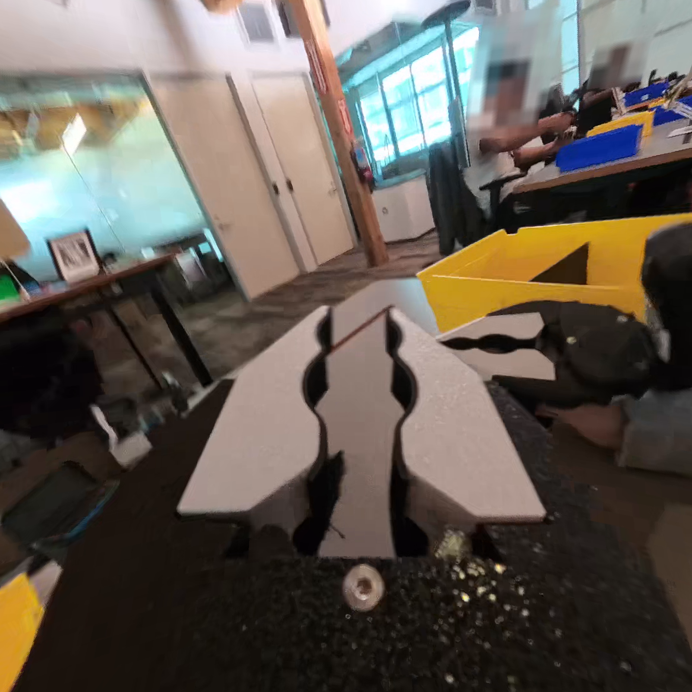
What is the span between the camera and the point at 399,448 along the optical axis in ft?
0.247

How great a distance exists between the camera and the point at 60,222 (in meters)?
3.114

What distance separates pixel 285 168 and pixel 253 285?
1613mm

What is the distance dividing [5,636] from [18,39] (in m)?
4.313

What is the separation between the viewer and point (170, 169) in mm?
3744

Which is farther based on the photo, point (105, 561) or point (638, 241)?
point (638, 241)

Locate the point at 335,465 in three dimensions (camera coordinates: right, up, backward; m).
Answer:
(-0.010, -0.126, -0.365)

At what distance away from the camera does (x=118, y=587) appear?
5.4 cm

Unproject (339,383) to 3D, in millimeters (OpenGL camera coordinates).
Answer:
(-9, -56, -514)

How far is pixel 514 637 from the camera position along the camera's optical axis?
0.044 m

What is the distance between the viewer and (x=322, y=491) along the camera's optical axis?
0.340 metres

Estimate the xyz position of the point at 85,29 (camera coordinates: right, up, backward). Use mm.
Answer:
(-2221, 2710, -3079)

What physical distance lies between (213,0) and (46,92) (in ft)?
6.246

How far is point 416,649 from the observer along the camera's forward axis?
0.143 feet

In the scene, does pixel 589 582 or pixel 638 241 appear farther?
pixel 638 241

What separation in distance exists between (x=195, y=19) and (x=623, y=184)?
4458 millimetres

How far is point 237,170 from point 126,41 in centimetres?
135.8

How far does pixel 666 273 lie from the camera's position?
0.171m

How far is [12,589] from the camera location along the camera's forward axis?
212 mm

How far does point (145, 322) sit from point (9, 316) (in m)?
2.691
